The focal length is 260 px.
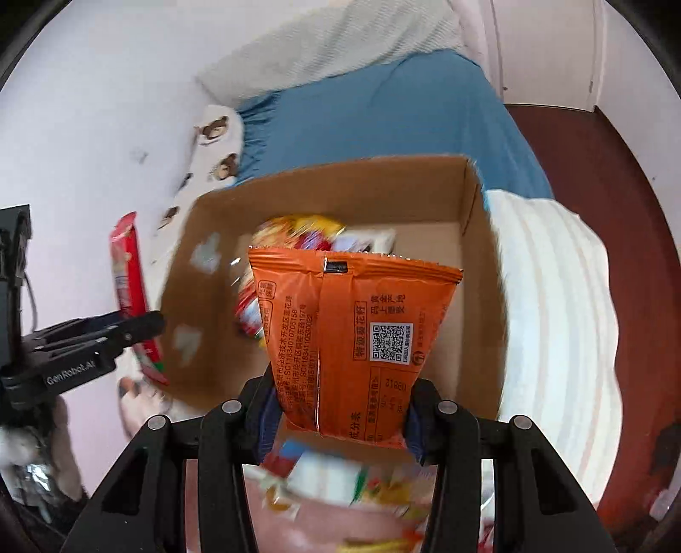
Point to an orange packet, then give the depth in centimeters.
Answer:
(353, 340), 8.0 centimeters

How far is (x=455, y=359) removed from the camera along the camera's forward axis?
0.21 m

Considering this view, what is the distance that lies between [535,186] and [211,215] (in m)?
0.71

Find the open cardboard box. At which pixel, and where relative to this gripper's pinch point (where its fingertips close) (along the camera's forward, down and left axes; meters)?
(473, 204), offset (0.053, -0.104, -0.106)

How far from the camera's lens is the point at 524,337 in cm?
19.2

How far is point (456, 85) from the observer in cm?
67.9

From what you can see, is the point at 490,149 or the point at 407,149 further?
the point at 407,149

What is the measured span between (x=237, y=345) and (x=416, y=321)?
0.908 feet

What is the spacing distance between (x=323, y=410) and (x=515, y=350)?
196 millimetres

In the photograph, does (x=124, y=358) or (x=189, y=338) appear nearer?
(x=189, y=338)

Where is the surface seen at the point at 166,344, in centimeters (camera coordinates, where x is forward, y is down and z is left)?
(24.9, 6.4, 19.6)

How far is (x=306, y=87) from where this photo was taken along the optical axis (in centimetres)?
105.0

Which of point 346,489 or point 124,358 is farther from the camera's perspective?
point 124,358

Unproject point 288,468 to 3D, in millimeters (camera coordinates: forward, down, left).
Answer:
(239, 201, 56)

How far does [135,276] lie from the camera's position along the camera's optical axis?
141 mm

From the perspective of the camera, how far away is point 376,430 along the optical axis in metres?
0.08

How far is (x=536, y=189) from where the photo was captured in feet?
1.59

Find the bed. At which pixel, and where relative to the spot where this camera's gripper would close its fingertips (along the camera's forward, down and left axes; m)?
(425, 111), offset (0.578, -0.641, -0.295)

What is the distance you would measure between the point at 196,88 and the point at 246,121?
44.4cm

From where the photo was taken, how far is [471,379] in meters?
0.17
